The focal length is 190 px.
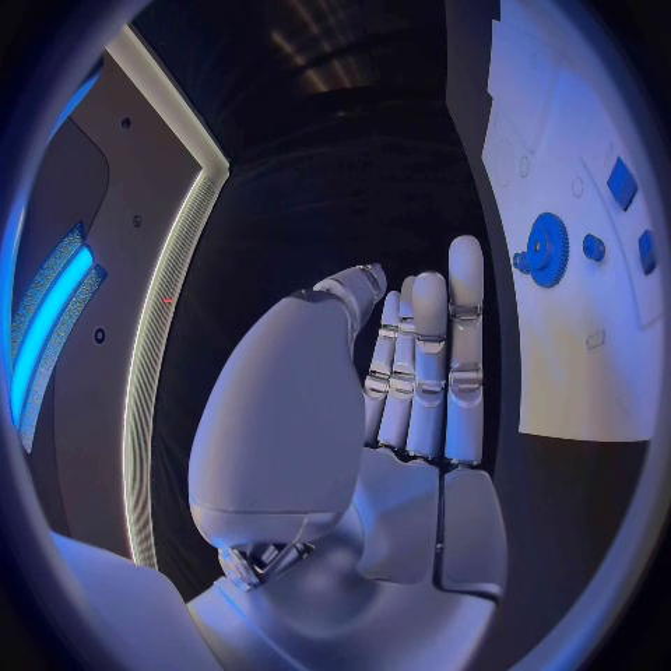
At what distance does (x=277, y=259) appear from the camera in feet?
3.119

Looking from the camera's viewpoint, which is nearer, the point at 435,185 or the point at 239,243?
the point at 435,185

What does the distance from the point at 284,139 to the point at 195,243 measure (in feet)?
3.355

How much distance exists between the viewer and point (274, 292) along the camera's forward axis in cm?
90.3

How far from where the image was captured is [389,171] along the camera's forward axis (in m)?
0.902

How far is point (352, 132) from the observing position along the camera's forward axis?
1.047 metres

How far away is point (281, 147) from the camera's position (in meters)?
1.218

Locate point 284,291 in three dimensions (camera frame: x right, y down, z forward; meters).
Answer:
(-0.256, -0.171, 0.873)

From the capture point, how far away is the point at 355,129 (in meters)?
1.046

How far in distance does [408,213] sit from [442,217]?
0.546 feet

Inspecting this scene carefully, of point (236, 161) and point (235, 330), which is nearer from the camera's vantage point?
point (235, 330)

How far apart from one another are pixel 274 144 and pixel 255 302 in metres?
1.218

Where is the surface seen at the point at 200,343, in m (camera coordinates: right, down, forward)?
(-0.835, 0.034, 0.973)

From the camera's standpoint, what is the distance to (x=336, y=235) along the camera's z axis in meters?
0.890

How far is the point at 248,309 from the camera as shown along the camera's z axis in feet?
3.037

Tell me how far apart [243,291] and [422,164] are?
117.6cm

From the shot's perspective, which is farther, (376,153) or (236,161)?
(236,161)

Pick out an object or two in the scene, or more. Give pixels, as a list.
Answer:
- gear (541, 250)
